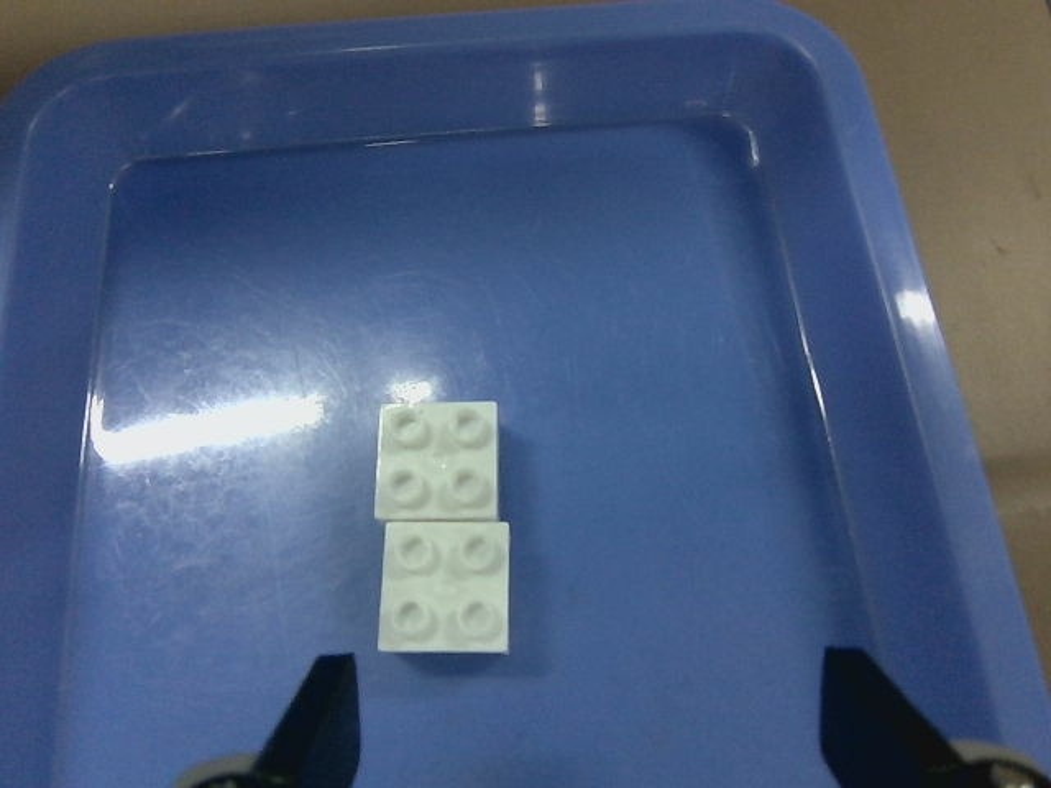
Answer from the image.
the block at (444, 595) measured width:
3.1 centimeters
